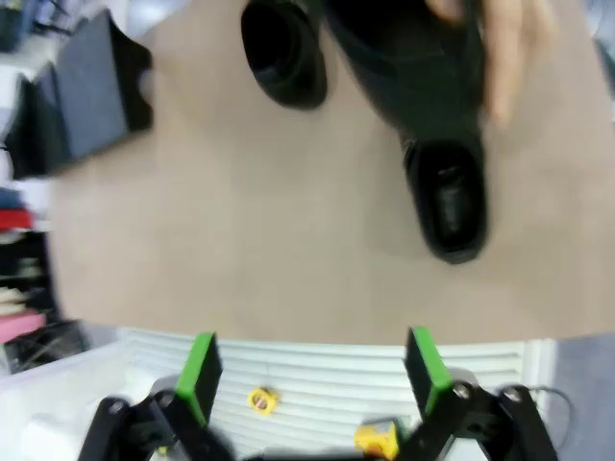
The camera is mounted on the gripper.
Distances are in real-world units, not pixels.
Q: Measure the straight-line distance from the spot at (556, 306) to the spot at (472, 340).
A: From the spot at (556, 306) to the spot at (472, 340) it is 4.4 inches.
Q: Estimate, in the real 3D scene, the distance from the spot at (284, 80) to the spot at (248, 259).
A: The estimated distance from the spot at (248, 259) to the spot at (284, 80) is 10.2 inches.
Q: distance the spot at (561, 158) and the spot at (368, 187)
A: The distance separating the spot at (561, 158) and the spot at (368, 187) is roughly 9.3 inches.
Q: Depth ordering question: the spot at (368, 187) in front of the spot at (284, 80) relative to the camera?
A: no
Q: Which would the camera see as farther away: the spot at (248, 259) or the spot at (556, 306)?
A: From the camera's viewpoint, the farther of the spot at (248, 259) and the spot at (556, 306) is the spot at (248, 259).
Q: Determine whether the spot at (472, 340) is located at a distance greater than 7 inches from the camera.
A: yes
